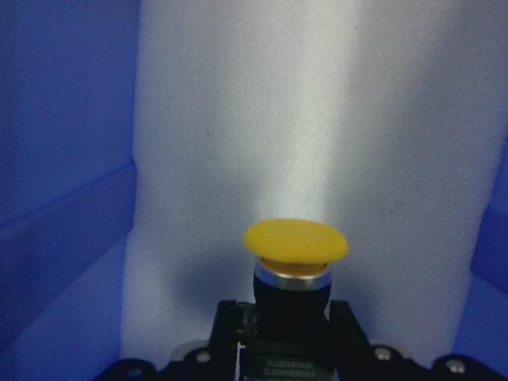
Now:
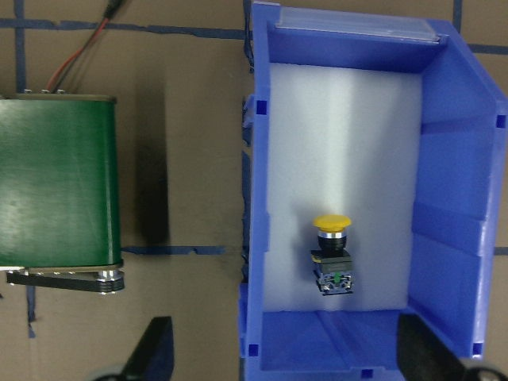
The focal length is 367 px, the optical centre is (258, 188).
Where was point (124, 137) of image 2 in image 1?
out of view
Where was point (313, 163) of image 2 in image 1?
[264, 100]
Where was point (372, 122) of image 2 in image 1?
[415, 13]
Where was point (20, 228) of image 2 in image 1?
out of view
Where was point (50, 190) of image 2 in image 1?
out of view
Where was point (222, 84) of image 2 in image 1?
out of view
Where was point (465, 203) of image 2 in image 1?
out of view
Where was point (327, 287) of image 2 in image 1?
out of view
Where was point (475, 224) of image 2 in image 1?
out of view
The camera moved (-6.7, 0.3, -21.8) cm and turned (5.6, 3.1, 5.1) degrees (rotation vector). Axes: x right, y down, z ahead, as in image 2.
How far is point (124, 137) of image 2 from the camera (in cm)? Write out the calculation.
Same point in image 1: out of view, so can't triangulate
Depth by eye: about 39.9 cm
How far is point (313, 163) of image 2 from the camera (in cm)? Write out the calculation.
Same point in image 1: (264, 100)
Lens distortion: small
Without the rotation = (264, 100) rotated by (-5.6, -3.1, -5.1) degrees = (238, 138)
Parallax in x = 238 - 313 = -75 px
Pixels from centre = 238 - 258 = -20 px
Depth = (focal length * move right - pixels from centre * move ahead) / parallax = (367 * (-6.7) - (-20) * (-21.8)) / (-75) = (-2458.9 - 436) / (-75) = -2894.9 / (-75) = 38.6 cm
